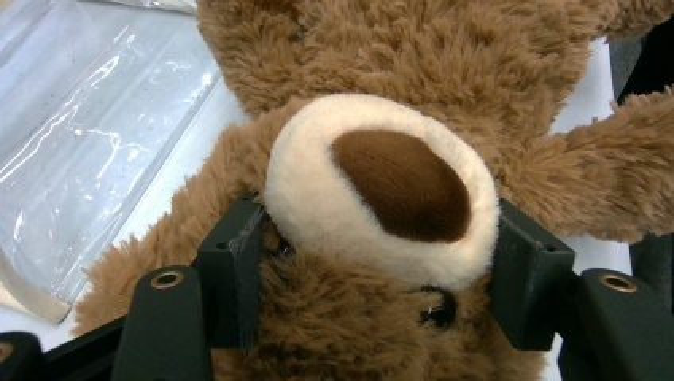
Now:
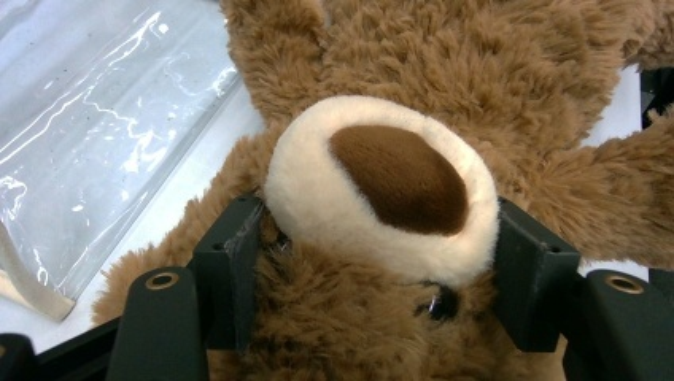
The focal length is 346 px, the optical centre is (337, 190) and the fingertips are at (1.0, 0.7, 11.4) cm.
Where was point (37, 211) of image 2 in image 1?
[33, 227]
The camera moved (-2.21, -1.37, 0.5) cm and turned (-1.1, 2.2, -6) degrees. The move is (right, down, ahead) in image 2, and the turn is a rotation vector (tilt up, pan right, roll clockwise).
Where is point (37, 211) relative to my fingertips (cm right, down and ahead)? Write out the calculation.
Match in image 1: (33, 227)
Lens distortion: small
Without the rotation = (33, 227) rotated by (1.1, -2.2, 6) degrees = (7, 188)
Parallax in x = 7 − 37 = -30 px
Pixels from centre = 7 − 337 = -330 px
Depth = (focal length × move right − pixels from centre × move ahead) ÷ parallax = (346 × (-2.21) − (-330) × 0.5) ÷ (-30) = (-764.66 − (-165)) ÷ (-30) = -599.66 ÷ (-30) = 20.0 cm
Right of the camera ≈ -17.5 cm
Down from the camera ≈ 1.2 cm
Offset = (right, down, depth) − fingertips = (-17.5, 1.2, 20.0) − (1.0, 0.7, 11.4) = (-18.5, 0.5, 8.6) cm
If I closed now, would that point be between the fingertips? no
